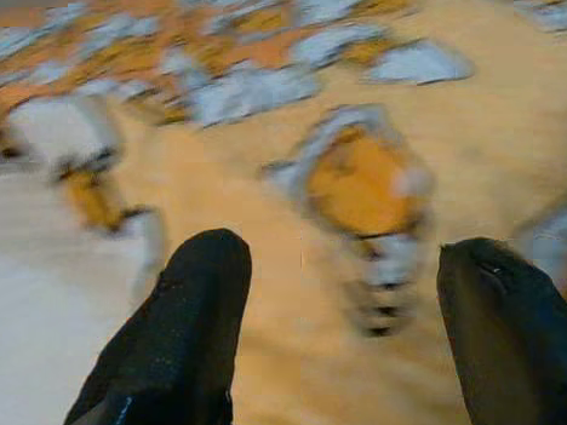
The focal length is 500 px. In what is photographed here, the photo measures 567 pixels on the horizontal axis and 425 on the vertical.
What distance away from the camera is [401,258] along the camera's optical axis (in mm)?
343

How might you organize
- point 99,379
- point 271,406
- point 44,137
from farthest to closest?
1. point 44,137
2. point 271,406
3. point 99,379

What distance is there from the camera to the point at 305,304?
29.7 cm

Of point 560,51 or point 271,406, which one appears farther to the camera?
point 560,51

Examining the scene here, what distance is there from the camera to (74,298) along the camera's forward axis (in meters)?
0.396

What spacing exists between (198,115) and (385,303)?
12.48 inches

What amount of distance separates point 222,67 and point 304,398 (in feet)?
1.585

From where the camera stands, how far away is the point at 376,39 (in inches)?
25.38

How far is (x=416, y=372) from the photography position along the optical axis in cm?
31.2

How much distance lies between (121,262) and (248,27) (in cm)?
55.7

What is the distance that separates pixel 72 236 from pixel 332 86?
31.4 cm

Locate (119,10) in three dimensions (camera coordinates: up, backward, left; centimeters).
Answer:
(41.3, -102.8, 33.5)

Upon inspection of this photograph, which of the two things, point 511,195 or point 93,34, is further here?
point 93,34

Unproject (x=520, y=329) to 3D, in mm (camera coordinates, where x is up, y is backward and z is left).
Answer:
(-16, -67, -33)

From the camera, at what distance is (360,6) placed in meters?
0.770

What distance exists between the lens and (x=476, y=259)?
0.088m

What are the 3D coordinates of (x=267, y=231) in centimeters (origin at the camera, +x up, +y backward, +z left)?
(-1.3, -32.3, 1.1)

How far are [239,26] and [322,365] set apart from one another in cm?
66.2

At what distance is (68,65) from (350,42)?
17.95 inches

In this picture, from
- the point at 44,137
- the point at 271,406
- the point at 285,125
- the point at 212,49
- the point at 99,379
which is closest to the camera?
the point at 99,379

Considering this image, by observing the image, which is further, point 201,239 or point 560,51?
point 560,51

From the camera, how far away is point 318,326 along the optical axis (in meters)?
0.292

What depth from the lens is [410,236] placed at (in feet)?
1.173
